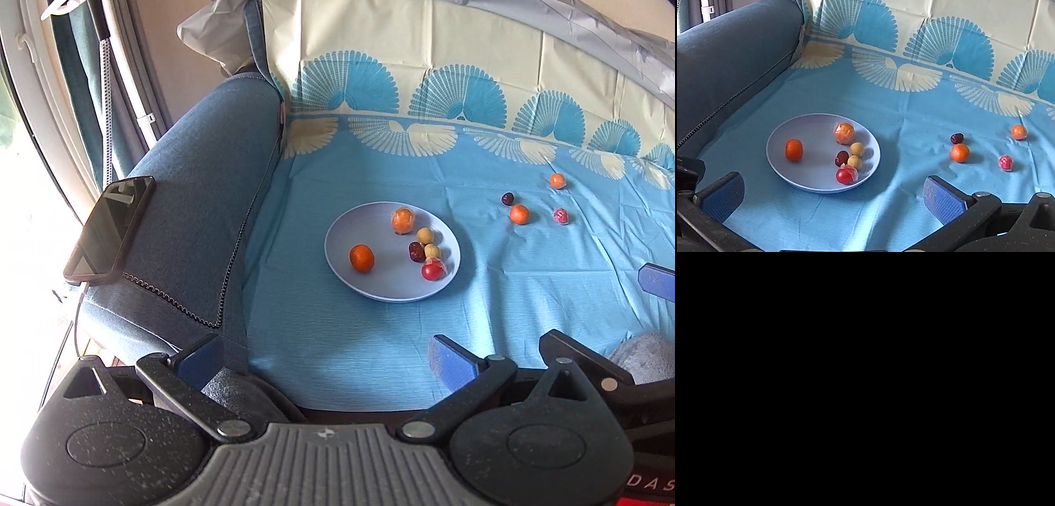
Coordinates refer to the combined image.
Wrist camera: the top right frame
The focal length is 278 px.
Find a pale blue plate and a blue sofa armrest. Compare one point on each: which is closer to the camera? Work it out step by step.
Pale blue plate: at (815, 129), depth: about 51.7 cm
Blue sofa armrest: at (706, 70), depth: about 46.7 cm
Comparison: 46.7 < 51.7
Answer: blue sofa armrest
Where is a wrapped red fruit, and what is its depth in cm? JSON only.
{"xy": [1006, 162], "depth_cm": 44.2}
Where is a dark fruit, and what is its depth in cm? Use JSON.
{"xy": [956, 138], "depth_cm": 50.9}
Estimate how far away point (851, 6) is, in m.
0.742
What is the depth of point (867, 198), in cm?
40.0
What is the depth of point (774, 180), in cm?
41.5
